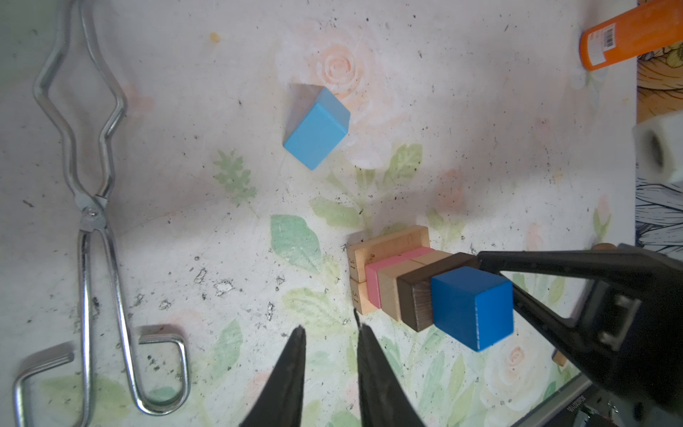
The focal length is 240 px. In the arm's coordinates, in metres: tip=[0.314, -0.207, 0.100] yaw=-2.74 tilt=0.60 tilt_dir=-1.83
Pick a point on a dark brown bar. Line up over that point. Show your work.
Dark brown bar: at (413, 283)
Where the gripper would land: (283, 280)
Error right in the image ~ 0.065 m
Error up in the image ~ 0.007 m
Image right, in the arm's axes = (cos(yaw), sin(yaw)) = (cos(-2.74), sin(-2.74)) = (-0.920, -0.391)
Image up, in the arm's axes = (-sin(yaw), cos(yaw)) = (0.391, -0.920)
Move = error right * image right + error up * image up = 0.065 * (-0.920, -0.391) + 0.007 * (0.391, -0.920) = (-0.057, -0.032) m
New position = tip + move = (0.314, -0.207) + (-0.057, -0.032) = (0.257, -0.239) m
Length of the move = sqrt((-0.057)**2 + (-0.032)**2) = 0.065 m
Lined up before the move (within 0.02 m)? 0.065 >= 0.02, so no
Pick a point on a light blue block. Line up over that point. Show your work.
Light blue block: at (321, 131)
Where the gripper would land: (283, 280)
Error right in the image ~ 0.021 m
Error up in the image ~ 0.098 m
Image right, in the arm's axes = (cos(yaw), sin(yaw)) = (cos(-2.74), sin(-2.74)) = (-0.920, -0.391)
Image up, in the arm's axes = (-sin(yaw), cos(yaw)) = (0.391, -0.920)
Move = error right * image right + error up * image up = 0.021 * (-0.920, -0.391) + 0.098 * (0.391, -0.920) = (0.019, -0.098) m
New position = tip + move = (0.314, -0.207) + (0.019, -0.098) = (0.333, -0.305) m
Length of the move = sqrt(0.019**2 + (-0.098)**2) = 0.100 m
Lined up before the move (within 0.02 m)? 0.100 >= 0.02, so no
